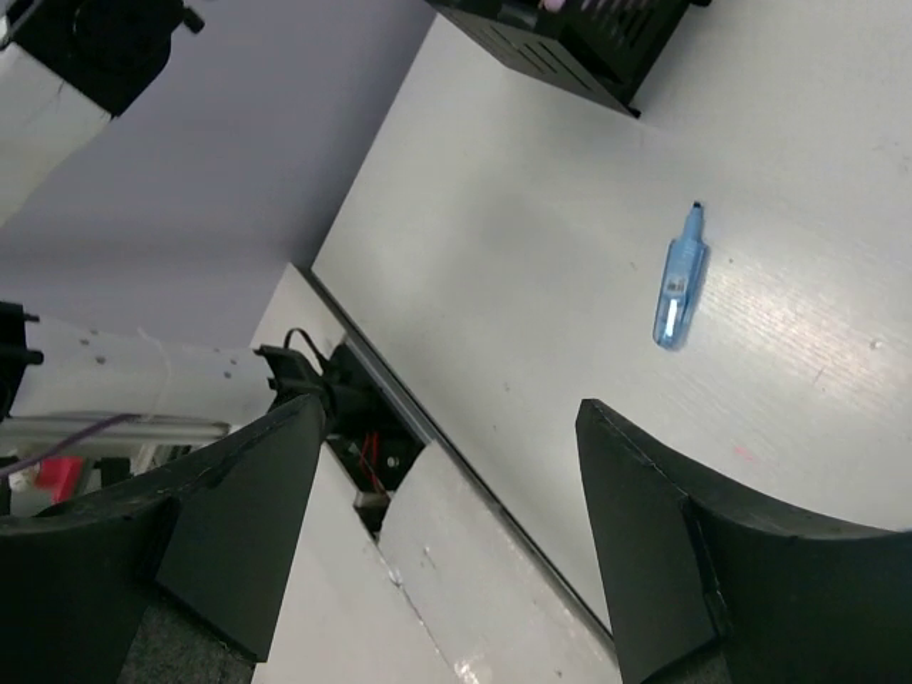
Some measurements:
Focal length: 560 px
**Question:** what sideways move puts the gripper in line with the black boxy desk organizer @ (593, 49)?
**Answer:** right 9.8 centimeters

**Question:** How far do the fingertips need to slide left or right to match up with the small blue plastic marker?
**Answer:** right 16.8 centimeters

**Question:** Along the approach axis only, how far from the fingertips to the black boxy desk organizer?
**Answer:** 35.7 centimeters

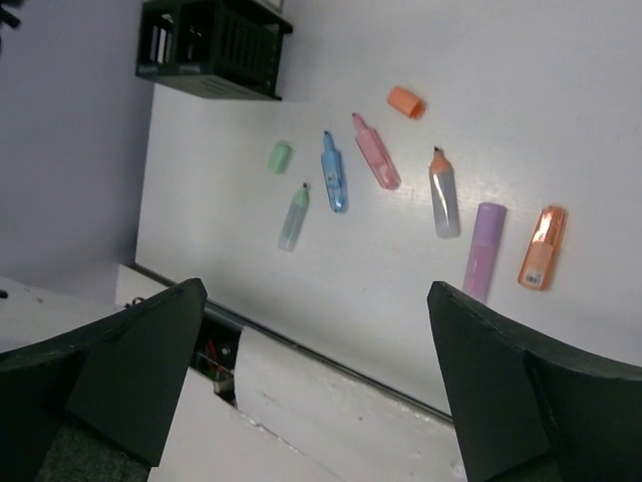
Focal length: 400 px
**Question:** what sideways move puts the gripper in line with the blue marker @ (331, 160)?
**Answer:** right 0.6 centimeters

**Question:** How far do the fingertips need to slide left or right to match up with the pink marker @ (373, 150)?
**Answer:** right 5.9 centimeters

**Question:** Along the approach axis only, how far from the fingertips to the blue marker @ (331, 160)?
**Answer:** 33.9 centimeters

